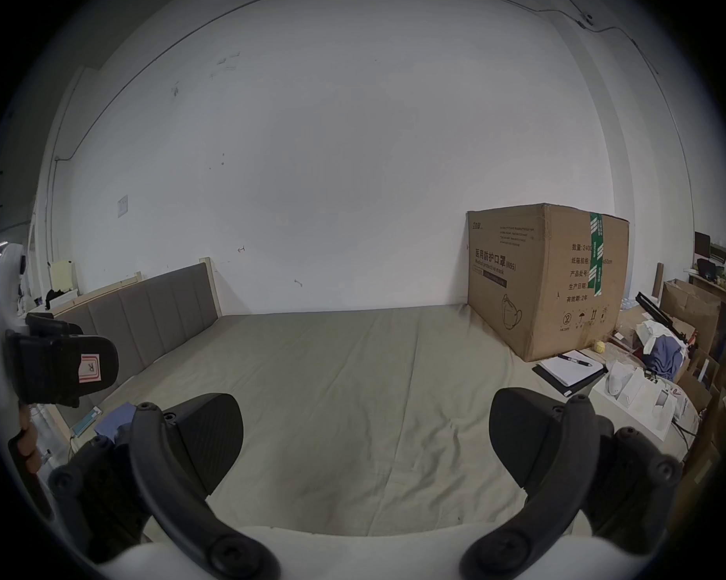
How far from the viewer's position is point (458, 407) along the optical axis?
1.495ft

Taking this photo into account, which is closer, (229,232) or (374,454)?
(374,454)

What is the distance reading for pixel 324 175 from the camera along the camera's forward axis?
3.356 feet

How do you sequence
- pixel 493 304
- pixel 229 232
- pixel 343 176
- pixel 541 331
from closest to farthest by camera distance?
1. pixel 541 331
2. pixel 493 304
3. pixel 343 176
4. pixel 229 232

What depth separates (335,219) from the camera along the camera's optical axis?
1083mm

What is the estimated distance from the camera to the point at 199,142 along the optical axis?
96.0 centimetres

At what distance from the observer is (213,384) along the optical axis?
0.57 metres

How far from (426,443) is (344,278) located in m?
0.90

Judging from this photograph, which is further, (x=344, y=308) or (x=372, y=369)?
(x=344, y=308)

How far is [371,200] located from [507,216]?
25.31 inches

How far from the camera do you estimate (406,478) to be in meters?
0.30

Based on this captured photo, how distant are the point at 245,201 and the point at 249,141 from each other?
1.189ft

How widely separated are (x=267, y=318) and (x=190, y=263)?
70.6 cm

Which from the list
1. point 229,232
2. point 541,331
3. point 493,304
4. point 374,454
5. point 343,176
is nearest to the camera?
point 374,454

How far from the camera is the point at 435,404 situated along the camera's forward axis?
18.89 inches

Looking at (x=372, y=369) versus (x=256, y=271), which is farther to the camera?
(x=256, y=271)

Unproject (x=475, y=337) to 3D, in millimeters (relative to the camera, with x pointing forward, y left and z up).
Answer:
(772, -432, -182)

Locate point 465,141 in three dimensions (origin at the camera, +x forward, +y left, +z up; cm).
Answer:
(92.2, -53.8, 78.0)

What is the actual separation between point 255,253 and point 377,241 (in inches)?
26.68

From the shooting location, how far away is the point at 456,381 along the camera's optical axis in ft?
1.81

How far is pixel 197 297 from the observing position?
40.81 inches

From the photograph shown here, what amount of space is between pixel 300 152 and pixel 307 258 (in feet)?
1.89

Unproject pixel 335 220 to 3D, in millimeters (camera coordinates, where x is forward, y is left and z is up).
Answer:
(1084, 139, 352)
